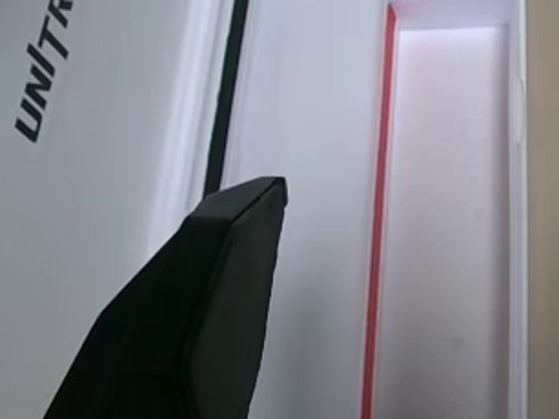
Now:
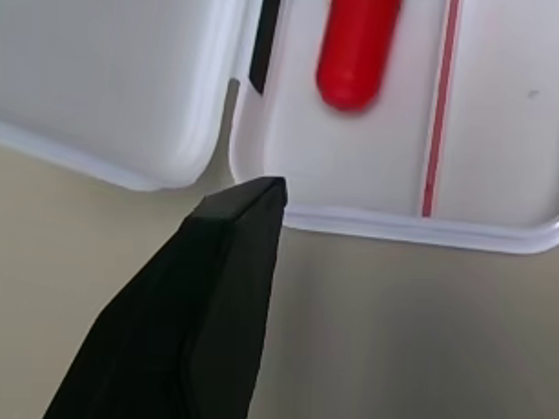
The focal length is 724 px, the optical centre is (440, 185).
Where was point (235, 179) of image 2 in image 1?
out of view
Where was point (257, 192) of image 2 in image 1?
on the gripper
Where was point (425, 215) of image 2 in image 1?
out of view
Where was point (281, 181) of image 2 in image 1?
on the gripper
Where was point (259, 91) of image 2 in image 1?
hidden
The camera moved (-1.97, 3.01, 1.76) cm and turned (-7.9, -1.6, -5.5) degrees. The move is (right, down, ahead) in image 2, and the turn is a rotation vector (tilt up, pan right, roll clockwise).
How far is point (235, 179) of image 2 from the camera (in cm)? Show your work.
In image 1: out of view, so can't triangulate
Depth ≈ 16.9 cm
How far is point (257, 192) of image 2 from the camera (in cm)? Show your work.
In image 1: it moves with the camera, so can't triangulate
Depth ≈ 11.1 cm
